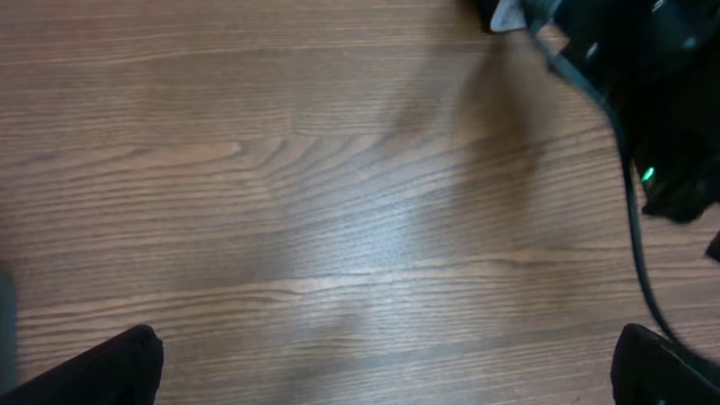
* **the point at x=602, y=0 distance from lens (cm):** 21.9
* **the point at x=583, y=255 distance from viewpoint (cm):** 37.5
* **farthest of the point at x=276, y=303 and the point at x=703, y=64:** point at x=276, y=303
